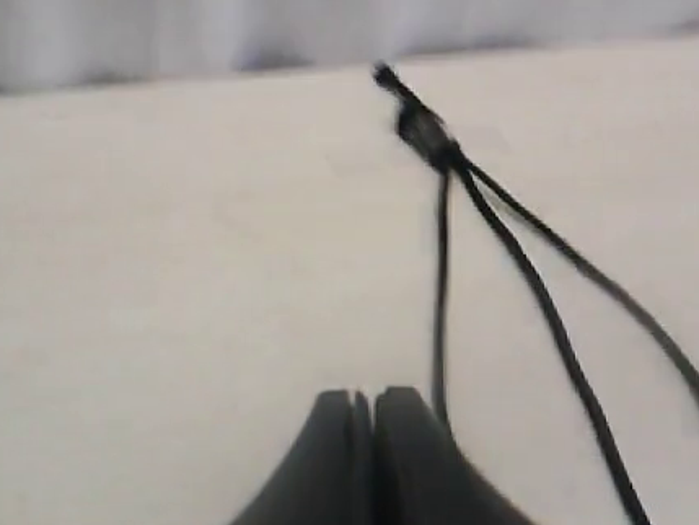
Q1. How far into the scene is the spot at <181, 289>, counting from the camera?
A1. about 47 cm

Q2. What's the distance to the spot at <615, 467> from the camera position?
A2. about 41 cm

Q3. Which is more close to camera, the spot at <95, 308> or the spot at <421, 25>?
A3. the spot at <95, 308>

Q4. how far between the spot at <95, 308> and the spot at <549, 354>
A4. about 26 cm

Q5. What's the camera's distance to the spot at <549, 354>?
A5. about 46 cm

